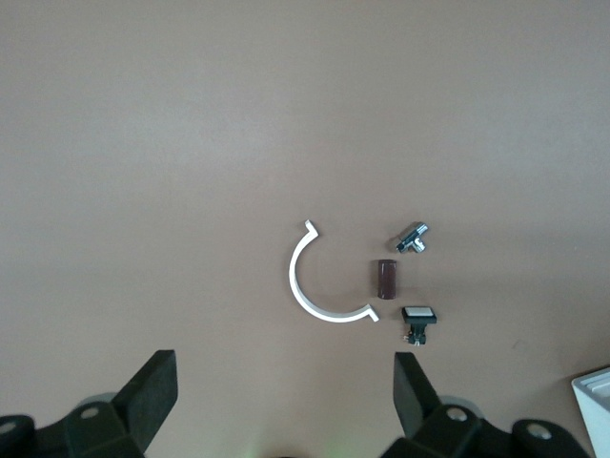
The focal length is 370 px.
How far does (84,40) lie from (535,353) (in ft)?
2.96

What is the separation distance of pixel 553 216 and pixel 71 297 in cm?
82.8

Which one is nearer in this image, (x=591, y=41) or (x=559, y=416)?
(x=591, y=41)

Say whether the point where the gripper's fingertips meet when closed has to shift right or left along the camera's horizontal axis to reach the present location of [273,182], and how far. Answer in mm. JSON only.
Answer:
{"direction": "left", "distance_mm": 46}

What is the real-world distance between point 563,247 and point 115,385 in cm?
81.3

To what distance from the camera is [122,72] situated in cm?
58.5

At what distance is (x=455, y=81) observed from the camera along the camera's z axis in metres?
0.57

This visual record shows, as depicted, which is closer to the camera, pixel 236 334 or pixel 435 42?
pixel 435 42

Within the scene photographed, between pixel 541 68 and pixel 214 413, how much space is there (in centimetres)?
79.0

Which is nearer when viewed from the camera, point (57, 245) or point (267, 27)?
point (267, 27)

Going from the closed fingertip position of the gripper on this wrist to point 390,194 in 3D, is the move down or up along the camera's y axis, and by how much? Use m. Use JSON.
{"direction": "up", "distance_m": 0.125}

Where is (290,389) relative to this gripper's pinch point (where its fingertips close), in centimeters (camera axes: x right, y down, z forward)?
(-2.1, 21.6, 49.1)

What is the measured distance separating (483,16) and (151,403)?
0.65 meters

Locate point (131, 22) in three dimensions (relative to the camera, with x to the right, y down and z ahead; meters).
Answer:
(-0.277, -0.330, 0.573)

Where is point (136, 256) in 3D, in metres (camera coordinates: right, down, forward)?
(-0.293, 0.040, 0.630)

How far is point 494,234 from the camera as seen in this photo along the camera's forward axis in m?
0.60

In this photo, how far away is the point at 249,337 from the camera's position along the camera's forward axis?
64.4cm

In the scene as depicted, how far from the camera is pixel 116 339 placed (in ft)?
2.15

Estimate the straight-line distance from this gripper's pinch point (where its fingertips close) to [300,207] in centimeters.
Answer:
45.4

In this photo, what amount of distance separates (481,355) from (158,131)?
659 millimetres

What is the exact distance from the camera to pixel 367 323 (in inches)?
24.83

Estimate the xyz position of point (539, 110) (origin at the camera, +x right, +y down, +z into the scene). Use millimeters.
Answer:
(359, -190, 567)

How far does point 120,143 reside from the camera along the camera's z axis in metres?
0.60

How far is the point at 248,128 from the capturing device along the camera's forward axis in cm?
59.0

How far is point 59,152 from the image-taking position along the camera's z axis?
0.61 metres
